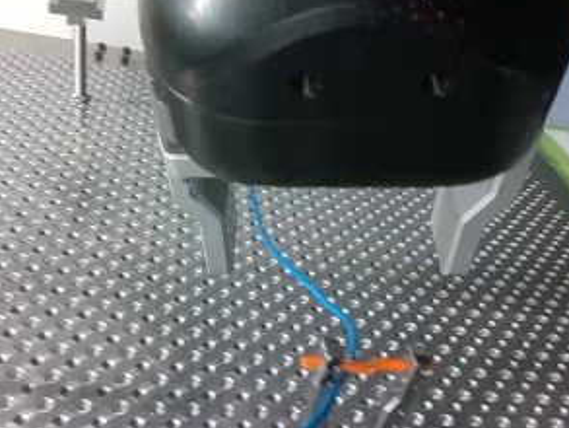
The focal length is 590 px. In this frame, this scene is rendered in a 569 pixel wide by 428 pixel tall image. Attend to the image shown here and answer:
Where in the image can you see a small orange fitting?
[356,364]

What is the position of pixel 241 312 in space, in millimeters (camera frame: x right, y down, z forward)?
(-30, 69, 415)

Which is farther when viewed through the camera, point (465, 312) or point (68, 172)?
point (68, 172)

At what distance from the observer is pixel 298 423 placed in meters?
0.349

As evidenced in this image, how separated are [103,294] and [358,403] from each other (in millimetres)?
184

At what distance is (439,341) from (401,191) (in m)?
0.204

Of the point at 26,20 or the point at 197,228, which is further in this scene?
the point at 26,20

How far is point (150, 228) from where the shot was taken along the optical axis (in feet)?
1.541

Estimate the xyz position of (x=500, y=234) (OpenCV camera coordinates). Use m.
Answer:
(0.210, 0.020, 0.573)

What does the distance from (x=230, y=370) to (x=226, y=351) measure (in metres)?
0.016

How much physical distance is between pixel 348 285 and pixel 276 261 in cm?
6.0

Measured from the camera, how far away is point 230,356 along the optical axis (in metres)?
0.383

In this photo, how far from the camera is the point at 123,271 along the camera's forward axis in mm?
425

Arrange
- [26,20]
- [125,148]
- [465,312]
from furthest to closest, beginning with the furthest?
[26,20], [125,148], [465,312]

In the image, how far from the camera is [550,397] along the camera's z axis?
1.336 feet

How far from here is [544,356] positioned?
1.458 feet

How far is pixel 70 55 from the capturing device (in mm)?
704

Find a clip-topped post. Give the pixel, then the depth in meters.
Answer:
[80, 55], 0.593 meters

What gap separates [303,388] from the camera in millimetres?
371
